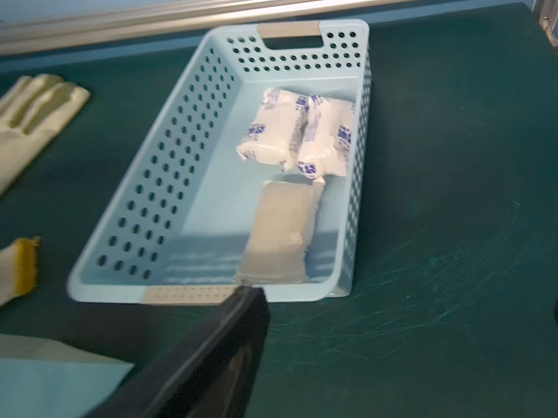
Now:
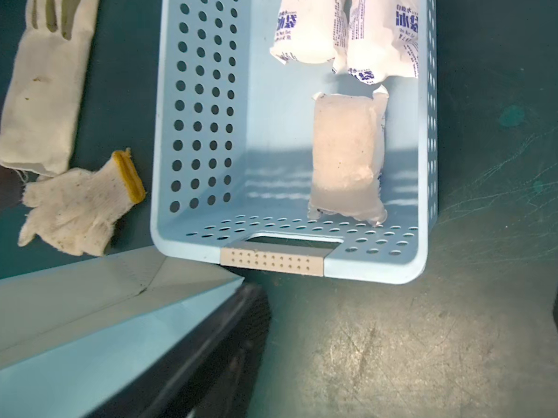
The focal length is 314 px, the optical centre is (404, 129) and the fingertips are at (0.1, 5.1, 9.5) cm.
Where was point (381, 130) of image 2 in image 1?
[314, 211]
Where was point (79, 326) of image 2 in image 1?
out of view
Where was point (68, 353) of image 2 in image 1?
out of view
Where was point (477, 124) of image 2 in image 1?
[388, 215]
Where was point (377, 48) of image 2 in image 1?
[323, 147]
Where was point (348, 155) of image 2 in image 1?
[284, 223]
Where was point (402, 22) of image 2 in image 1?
[342, 135]
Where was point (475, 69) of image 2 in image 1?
[390, 177]
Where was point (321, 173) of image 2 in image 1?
[257, 238]
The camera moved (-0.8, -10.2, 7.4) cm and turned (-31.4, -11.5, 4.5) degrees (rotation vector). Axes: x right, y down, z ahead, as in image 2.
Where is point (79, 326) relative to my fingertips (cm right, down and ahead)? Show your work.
Match in image 1: out of view, so can't triangulate
Estimated depth ≈ 20.0 cm
Right of the camera ≈ -20.7 cm
Down from the camera ≈ 11.7 cm
Offset = (right, down, depth) - fingertips = (-20.7, 11.7, 20.0) - (0.1, 5.1, 9.5) = (-20.8, 6.6, 10.5) cm
Would closing now pinch that exact spot? no
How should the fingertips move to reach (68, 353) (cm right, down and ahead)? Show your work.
Match in image 1: out of view, so can't triangulate
Estimated depth ≈ 18.5 cm
Right of the camera ≈ -19.8 cm
Down from the camera ≈ 12.3 cm
Offset = (right, down, depth) - fingertips = (-19.8, 12.3, 18.5) - (0.1, 5.1, 9.5) = (-19.9, 7.2, 9.0) cm
Would closing now pinch that exact spot? no
